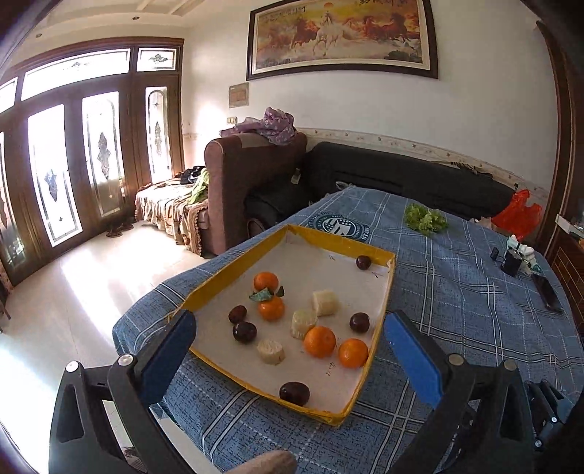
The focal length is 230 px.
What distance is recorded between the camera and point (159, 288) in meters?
0.325

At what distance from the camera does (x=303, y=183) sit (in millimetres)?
1763

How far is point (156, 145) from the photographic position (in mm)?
2509

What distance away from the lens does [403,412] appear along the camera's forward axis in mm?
173

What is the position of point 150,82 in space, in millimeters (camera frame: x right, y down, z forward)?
(-1895, -2190, 1971)

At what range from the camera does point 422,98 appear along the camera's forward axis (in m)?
1.258

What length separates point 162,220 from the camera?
6.439 ft

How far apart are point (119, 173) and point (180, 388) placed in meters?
3.095

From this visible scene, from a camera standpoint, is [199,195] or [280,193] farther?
[199,195]

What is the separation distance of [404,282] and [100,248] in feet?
9.023

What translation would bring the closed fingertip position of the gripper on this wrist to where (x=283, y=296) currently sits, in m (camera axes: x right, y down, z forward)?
(-0.012, 0.044, 0.208)

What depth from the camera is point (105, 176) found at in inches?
79.05

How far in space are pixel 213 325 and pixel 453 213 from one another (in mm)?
1641

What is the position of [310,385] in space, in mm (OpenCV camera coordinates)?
(21, 154, 213)

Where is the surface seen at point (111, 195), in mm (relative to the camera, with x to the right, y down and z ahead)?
(-2326, -650, 2173)

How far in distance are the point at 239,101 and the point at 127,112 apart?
1.507 meters

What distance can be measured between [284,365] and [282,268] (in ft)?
0.624

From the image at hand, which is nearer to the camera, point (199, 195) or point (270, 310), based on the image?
point (270, 310)

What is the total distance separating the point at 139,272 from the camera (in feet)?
5.055

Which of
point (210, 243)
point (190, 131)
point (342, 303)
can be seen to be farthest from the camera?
point (190, 131)

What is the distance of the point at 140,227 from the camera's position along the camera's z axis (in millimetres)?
2230

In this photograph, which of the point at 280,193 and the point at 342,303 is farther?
the point at 280,193

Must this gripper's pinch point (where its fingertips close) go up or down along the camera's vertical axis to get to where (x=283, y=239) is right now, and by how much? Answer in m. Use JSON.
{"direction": "up", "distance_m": 0.048}

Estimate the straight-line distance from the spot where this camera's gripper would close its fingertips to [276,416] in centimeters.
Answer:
14.1

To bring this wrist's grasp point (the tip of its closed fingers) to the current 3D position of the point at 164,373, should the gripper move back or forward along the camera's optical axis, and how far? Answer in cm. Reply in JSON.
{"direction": "back", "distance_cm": 6.4}

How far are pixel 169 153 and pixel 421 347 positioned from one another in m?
3.523

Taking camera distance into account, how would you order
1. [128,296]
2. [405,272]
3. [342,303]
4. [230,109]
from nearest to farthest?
[342,303]
[405,272]
[128,296]
[230,109]
